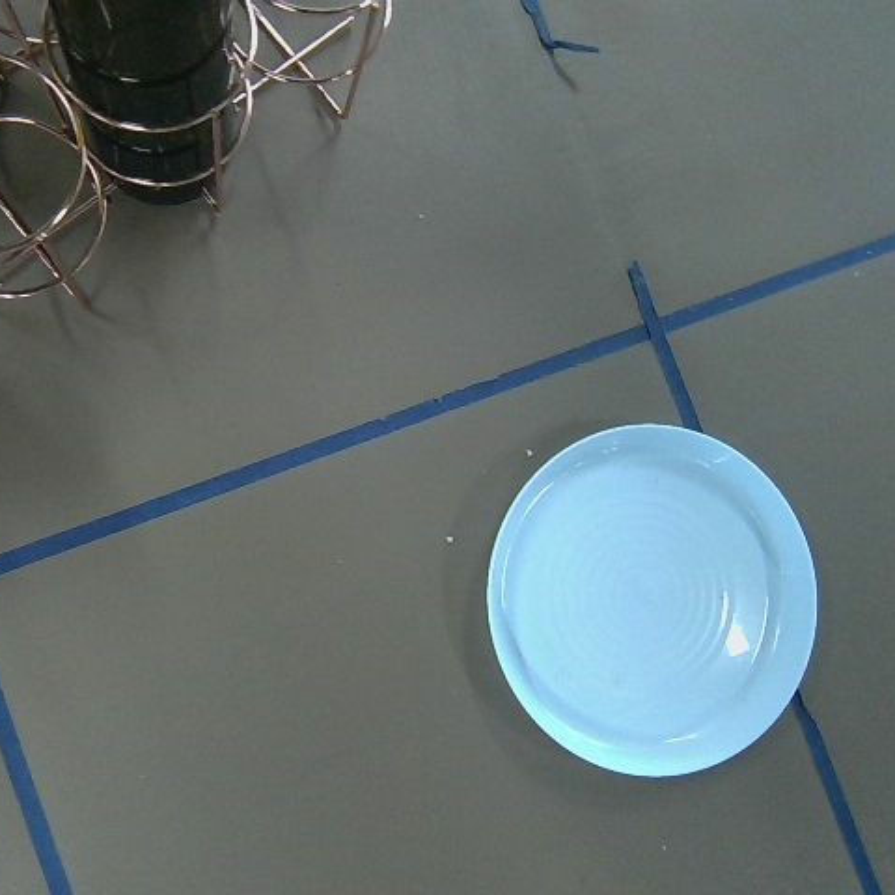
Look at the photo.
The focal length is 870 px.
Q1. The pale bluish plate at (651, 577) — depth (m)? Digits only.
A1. 0.473

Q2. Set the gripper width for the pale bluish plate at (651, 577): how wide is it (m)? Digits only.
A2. 0.181

